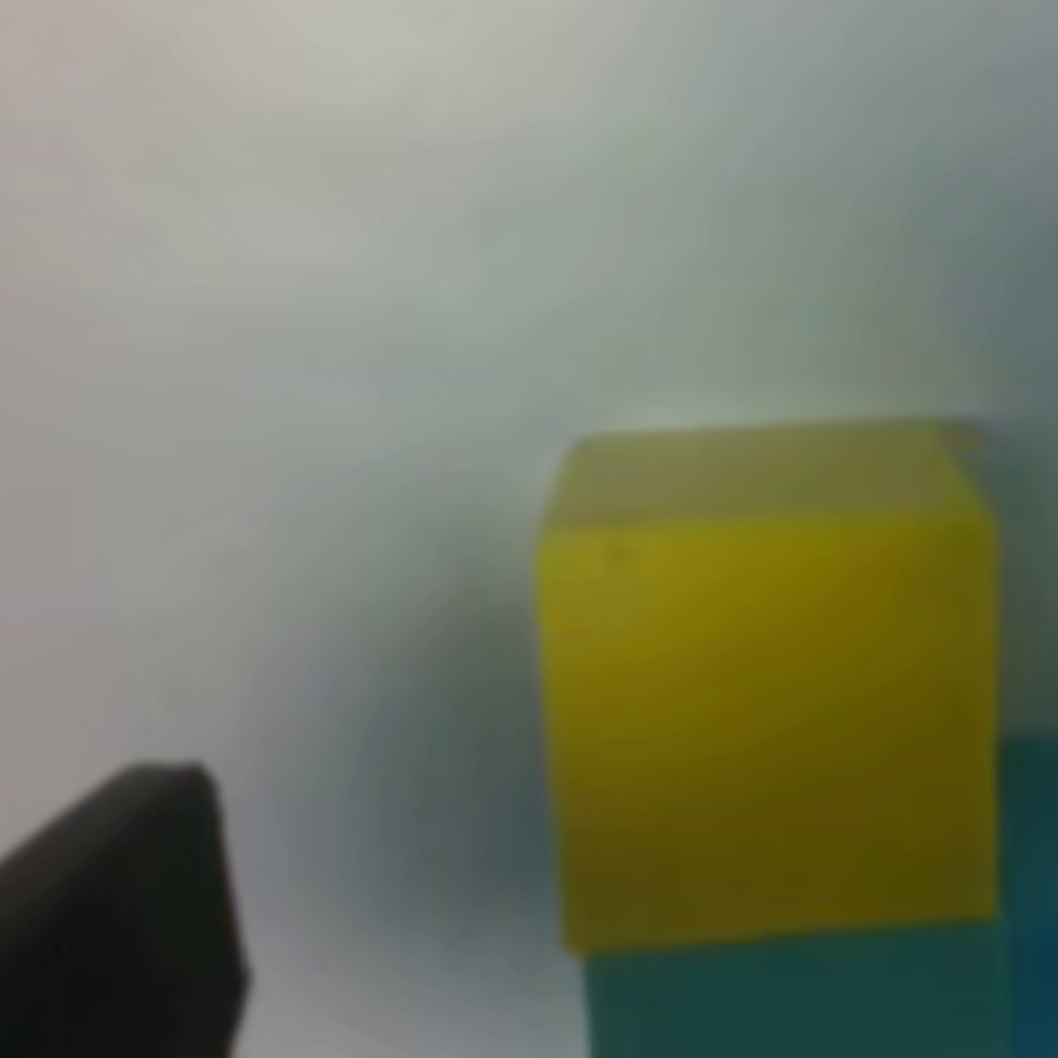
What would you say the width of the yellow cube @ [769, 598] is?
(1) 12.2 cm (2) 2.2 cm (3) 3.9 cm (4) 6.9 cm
3

